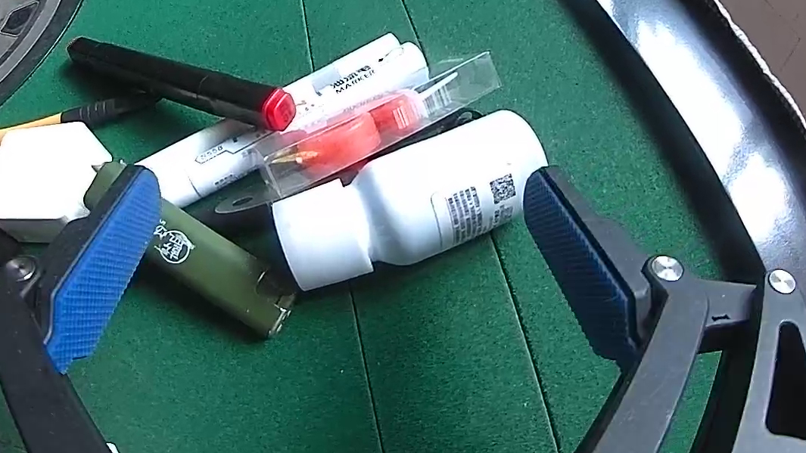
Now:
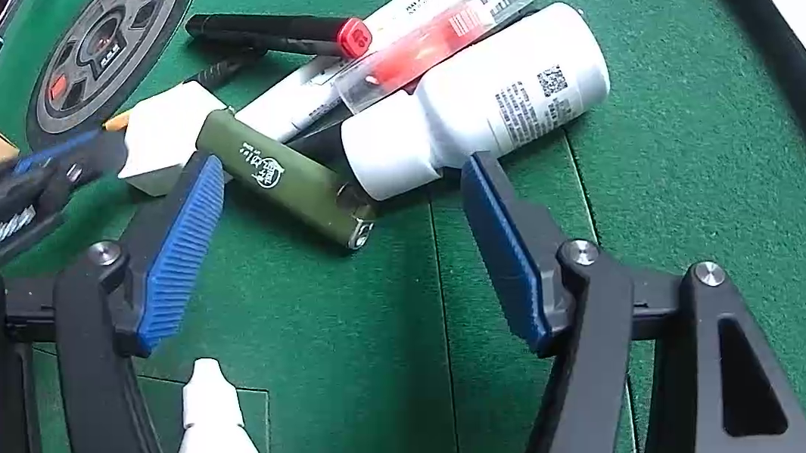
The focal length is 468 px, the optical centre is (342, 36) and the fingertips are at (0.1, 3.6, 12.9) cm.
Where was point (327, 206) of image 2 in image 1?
[245, 292]
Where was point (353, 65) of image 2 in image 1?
[272, 138]
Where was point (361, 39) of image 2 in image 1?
[286, 113]
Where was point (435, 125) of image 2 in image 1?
[380, 218]
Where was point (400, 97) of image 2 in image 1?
[337, 184]
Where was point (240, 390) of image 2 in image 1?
out of view
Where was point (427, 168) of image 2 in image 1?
[364, 260]
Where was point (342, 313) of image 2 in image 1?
[256, 401]
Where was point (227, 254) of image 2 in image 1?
[113, 326]
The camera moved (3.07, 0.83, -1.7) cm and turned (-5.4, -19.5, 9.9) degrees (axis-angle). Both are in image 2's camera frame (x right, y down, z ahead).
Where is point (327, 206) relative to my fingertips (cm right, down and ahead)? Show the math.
In image 1: (245, 292)
Lens distortion: noticeable, but triangulation still works here
With the camera's turn undone = (245, 292) rotated by (5.4, 19.5, -9.9) degrees = (446, 237)
Parallax in x = 446 - 327 = 119 px
Pixels from centre = 446 - 342 = 104 px
Depth = (focal length · move right - pixels from centre · move ahead) / parallax = (468 · 3.07 - 104 · (-1.7)) / 119 = (1436.76 - (-176.8)) / 119 = 1613.56 / 119 = 13.6 cm
Right of the camera ≈ -0.5 cm
Down from the camera ≈ 5.2 cm
From the fingertips = (right, down, depth) - fingertips = (-0.5, 5.2, 13.6) - (0.1, 3.6, 12.9) = (-0.6, 1.6, 0.7) cm
Between the fingers? maybe
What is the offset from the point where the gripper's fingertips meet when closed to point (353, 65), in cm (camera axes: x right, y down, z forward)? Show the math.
In image 1: (272, 138)
Lens distortion: small
With the camera's turn undone = (272, 138) rotated by (5.4, 19.5, -9.9) degrees = (447, 90)
Parallax in x = 447 - 353 = 94 px
Pixels from centre = 447 - 342 = 105 px
Depth = (focal length · move right - pixels from centre · move ahead) / parallax = (468 · 3.07 - 105 · (-1.7)) / 94 = (1436.76 - (-178.5)) / 94 = 1615.26 / 94 = 17.2 cm
Right of the camera = (x - centre x) · depth / focal length = (353 - 342) · 17.2 / 468 = 0.4 cm
Down from the camera = (y - centre y) · depth / focal length = (65 - 36) · 17.2 / 468 = 1.1 cm
From the fingertips = (right, down, depth) - fingertips = (0.4, 1.1, 17.2) - (0.1, 3.6, 12.9) = (0.3, -2.5, 4.3) cm
Between the fingers? no
